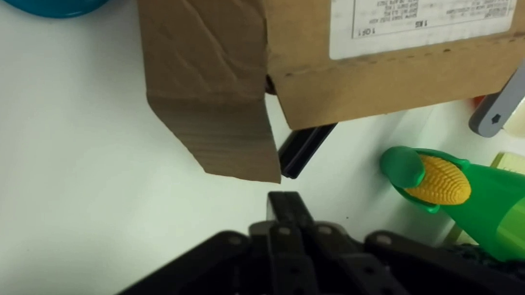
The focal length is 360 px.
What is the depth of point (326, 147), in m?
0.32
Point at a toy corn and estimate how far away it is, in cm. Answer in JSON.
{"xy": [440, 181], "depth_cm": 27.9}
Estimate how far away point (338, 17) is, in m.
0.15
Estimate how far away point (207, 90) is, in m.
0.17
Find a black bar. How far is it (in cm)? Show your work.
Location: (306, 150)
Edges: (290, 134), (314, 152)
Apparent span = sqrt((314 - 290)**2 + (152 - 134)**2) = 30 px
True span ~ 2.6 cm
Distance from the camera = focal length * true span / apparent span = 360 * 2.6 / 30 = 31.2 cm
